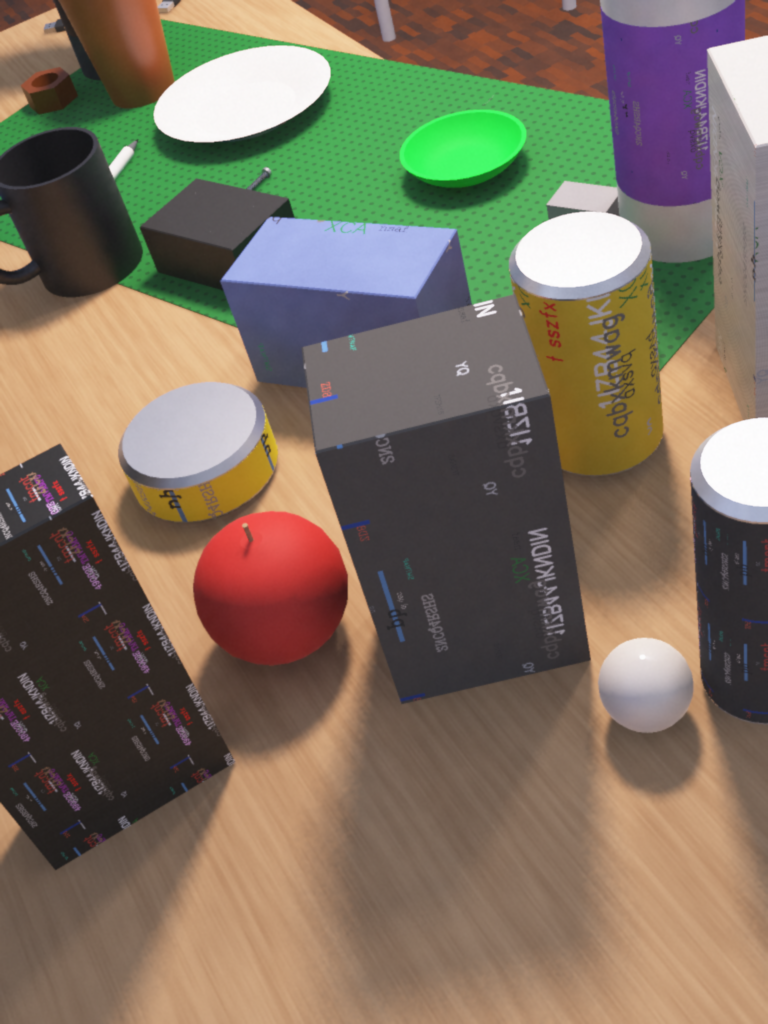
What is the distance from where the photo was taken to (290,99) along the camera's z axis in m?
1.001

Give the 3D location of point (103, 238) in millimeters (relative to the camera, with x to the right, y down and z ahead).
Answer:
(-190, -185, 853)

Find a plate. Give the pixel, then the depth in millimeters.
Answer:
[242,94], 1025 millimeters

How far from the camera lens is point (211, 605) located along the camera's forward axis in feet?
1.889

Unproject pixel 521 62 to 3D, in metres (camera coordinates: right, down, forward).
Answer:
(0.270, -0.884, 2.475)

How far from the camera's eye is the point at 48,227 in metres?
0.834

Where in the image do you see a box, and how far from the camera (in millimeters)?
[336, 286], 684 millimeters

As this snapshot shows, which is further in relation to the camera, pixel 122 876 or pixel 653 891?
pixel 122 876

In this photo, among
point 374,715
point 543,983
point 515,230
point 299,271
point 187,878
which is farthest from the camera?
point 515,230

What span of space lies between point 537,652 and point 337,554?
0.104 metres

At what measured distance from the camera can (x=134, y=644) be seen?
0.504 meters

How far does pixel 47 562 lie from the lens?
45.9cm

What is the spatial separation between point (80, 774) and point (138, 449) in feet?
0.713

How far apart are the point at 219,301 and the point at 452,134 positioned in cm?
21.5

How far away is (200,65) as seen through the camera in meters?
1.088

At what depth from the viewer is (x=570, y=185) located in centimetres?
81.0

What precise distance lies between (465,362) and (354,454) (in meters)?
0.057

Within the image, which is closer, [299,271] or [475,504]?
[475,504]

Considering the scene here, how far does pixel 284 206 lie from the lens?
0.831 m
